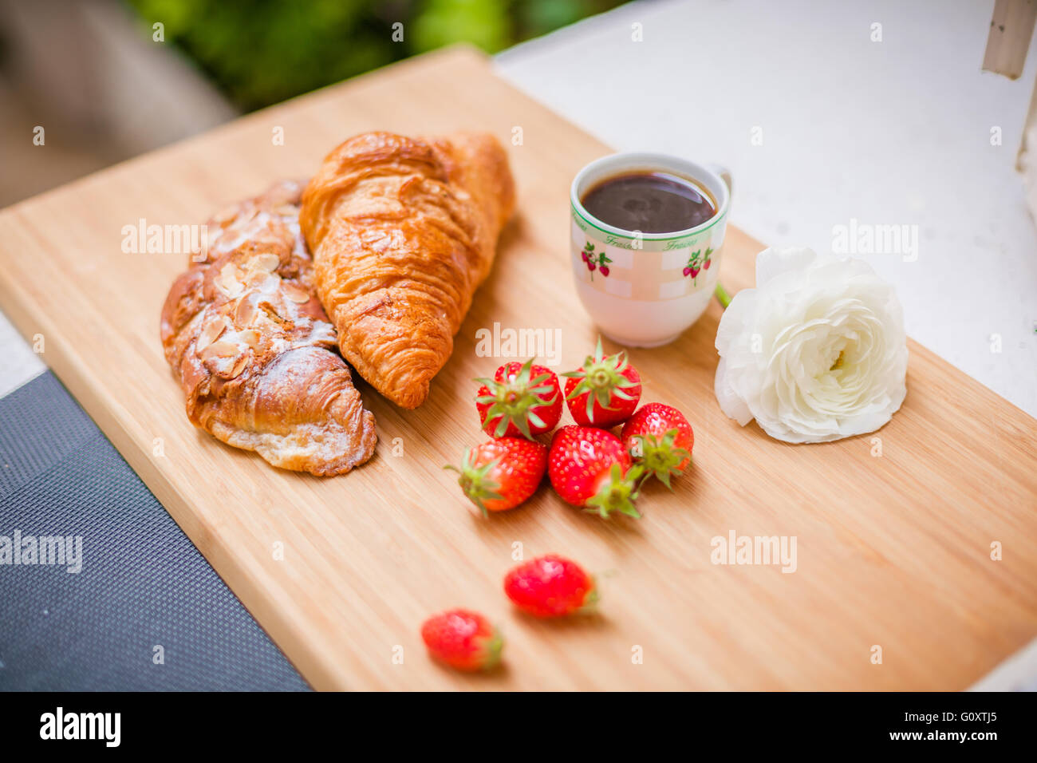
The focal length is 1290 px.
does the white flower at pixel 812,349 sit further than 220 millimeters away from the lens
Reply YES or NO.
YES

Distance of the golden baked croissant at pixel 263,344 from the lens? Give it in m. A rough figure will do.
0.53 meters

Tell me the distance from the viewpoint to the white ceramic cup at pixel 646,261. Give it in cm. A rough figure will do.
53 centimeters

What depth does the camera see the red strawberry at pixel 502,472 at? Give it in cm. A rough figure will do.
50 centimeters

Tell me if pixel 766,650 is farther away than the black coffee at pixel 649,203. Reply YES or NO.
NO

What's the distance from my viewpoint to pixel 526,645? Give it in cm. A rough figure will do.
47 centimeters

